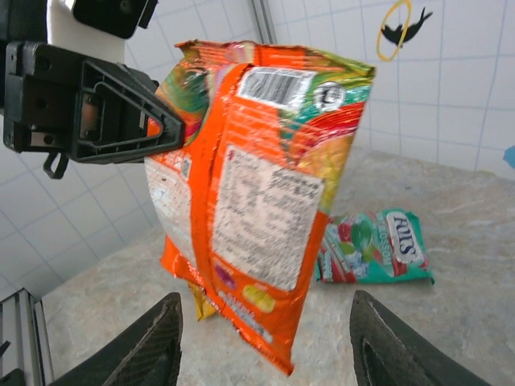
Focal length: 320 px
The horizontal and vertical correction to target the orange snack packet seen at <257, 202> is 0.4 cm to the left and 0.8 cm up.
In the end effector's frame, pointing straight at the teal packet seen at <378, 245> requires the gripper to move down.
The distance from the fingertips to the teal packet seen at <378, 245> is 38.0 cm.
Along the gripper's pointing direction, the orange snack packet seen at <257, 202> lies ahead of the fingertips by 5.5 cm.
